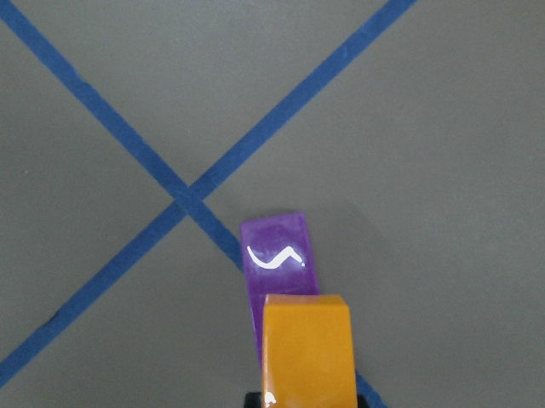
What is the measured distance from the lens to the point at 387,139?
0.199m

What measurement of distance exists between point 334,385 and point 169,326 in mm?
101

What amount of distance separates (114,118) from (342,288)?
146 millimetres

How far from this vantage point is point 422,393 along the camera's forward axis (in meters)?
0.201

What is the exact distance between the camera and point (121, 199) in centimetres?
20.3

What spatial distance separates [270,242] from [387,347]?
0.084 meters

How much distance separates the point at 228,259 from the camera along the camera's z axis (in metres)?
0.202

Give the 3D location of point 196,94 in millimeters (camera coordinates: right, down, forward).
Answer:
(-39, -55, 201)

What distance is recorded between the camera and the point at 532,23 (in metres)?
0.196

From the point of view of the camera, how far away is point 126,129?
20.2 centimetres

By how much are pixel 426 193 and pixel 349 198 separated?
39 mm

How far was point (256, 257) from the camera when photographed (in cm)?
17.9

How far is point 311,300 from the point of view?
15.1 cm

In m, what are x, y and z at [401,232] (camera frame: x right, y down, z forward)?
(0.065, 0.015, 0.200)

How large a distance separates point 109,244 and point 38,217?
4.0 centimetres

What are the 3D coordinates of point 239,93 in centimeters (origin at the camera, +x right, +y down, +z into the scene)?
(-1.7, -5.5, 20.0)

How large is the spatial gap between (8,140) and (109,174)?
56 mm

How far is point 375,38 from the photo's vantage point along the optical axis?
19.8 centimetres
